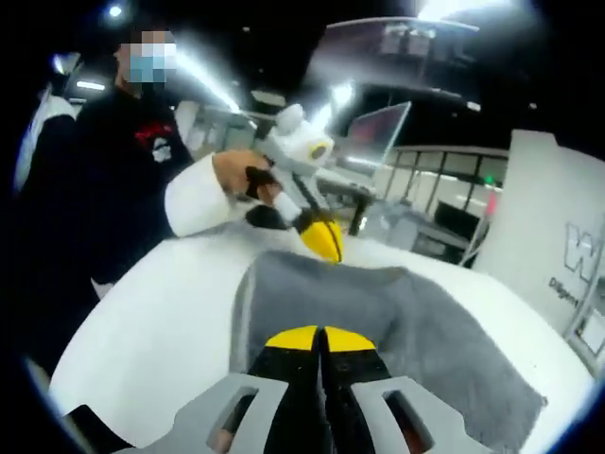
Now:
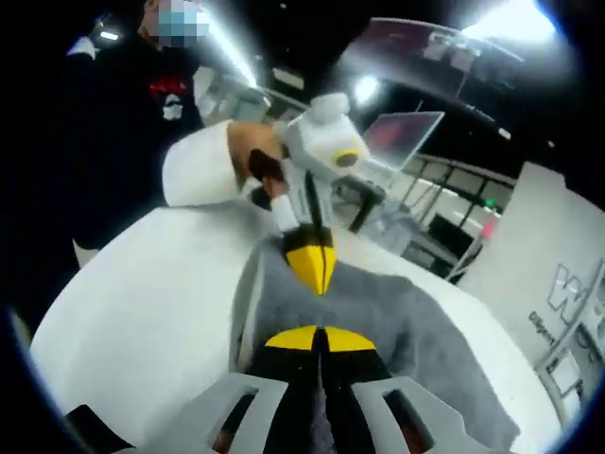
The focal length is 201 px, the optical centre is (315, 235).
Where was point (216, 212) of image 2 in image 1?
[215, 235]
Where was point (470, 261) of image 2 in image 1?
[480, 241]
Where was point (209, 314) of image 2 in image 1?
[213, 316]
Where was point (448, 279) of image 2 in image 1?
[462, 263]
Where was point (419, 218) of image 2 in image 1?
[423, 209]
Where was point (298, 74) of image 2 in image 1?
[277, 92]
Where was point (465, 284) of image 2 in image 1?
[479, 265]
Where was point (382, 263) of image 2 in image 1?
[380, 258]
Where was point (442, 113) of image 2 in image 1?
[409, 103]
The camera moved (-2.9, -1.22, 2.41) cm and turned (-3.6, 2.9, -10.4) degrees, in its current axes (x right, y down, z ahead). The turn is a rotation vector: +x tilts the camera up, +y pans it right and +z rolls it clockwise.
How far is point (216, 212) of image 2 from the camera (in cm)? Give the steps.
In image 1: (215, 235)
Lens distortion: too large to triangulate
Depth: about 23.9 cm
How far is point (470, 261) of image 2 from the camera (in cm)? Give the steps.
In image 1: (480, 241)
Lens distortion: too large to triangulate
Depth: about 200.2 cm
